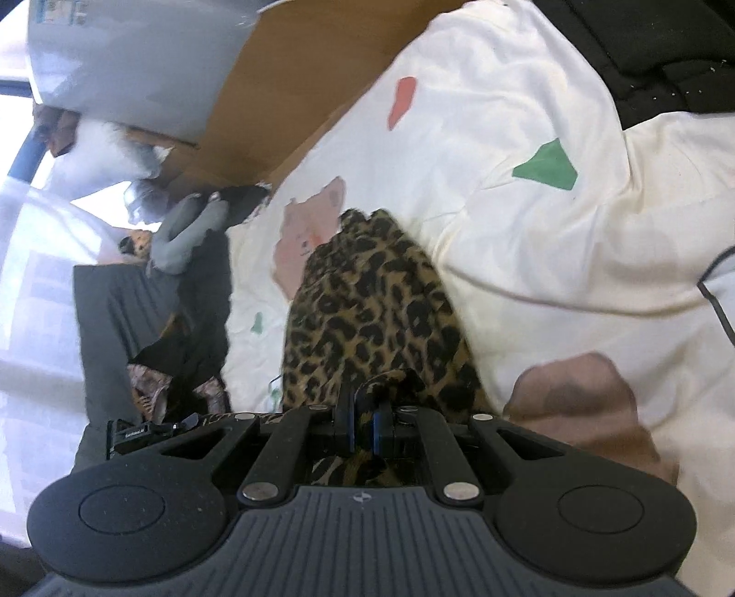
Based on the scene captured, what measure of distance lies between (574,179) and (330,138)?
451 mm

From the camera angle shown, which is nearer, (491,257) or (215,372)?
(491,257)

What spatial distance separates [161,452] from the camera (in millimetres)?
65

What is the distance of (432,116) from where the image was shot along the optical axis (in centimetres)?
30.8

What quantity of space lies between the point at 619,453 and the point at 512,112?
0.823ft

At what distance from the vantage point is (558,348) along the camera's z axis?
6.83 inches

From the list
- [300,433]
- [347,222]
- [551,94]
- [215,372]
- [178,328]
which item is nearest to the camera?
[300,433]

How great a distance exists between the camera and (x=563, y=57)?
0.560 ft

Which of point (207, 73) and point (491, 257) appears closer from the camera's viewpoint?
point (491, 257)

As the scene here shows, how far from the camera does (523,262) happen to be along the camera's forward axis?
20.1cm

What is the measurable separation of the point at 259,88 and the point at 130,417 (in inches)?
36.07

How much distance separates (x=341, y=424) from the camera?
9.6cm

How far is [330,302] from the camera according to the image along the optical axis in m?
0.320

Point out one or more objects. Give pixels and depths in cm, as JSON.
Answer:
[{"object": "grey soft toy", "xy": [189, 230], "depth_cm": 78.4}, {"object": "sheet", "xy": [528, 207], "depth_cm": 20.4}]

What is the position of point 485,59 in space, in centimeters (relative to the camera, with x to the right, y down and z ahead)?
(11.5, -24.3, 24.6)

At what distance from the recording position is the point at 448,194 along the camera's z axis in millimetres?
276

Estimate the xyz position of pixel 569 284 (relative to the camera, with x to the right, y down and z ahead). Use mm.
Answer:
(116, -17, 169)

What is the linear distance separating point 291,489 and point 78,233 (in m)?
1.208
